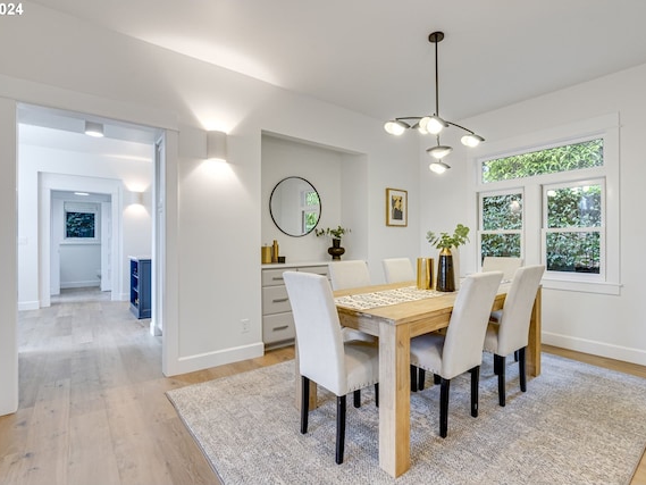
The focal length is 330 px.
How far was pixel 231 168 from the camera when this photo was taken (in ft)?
10.3

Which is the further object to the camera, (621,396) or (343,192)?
(343,192)

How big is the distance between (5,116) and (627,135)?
495cm

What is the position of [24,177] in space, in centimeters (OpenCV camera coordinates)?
(-490, -107, 565)

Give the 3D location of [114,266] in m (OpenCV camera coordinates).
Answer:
(-3.97, 0.45, 6.47)

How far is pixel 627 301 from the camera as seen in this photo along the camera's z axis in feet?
9.84

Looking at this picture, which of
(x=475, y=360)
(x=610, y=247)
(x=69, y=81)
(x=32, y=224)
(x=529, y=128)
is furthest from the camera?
(x=32, y=224)

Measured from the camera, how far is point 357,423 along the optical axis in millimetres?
2048

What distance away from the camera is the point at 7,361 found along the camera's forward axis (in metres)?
2.20

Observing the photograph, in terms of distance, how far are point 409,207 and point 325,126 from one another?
172 cm

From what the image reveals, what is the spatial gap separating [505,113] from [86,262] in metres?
9.53

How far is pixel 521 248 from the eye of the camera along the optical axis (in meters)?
3.78

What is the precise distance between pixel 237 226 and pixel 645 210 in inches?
148

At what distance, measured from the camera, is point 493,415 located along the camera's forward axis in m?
2.10

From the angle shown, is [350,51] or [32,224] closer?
[350,51]

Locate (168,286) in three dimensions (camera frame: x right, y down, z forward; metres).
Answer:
(-1.28, 0.37, 2.82)

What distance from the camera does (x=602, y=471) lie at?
156 centimetres

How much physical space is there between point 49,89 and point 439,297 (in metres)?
3.02

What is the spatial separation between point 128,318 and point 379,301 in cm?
431

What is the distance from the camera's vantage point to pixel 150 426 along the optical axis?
6.78ft

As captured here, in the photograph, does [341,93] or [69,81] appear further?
[341,93]

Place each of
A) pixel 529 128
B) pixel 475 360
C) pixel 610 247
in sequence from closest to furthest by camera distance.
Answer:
pixel 475 360 < pixel 610 247 < pixel 529 128

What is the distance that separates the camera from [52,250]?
7387 millimetres
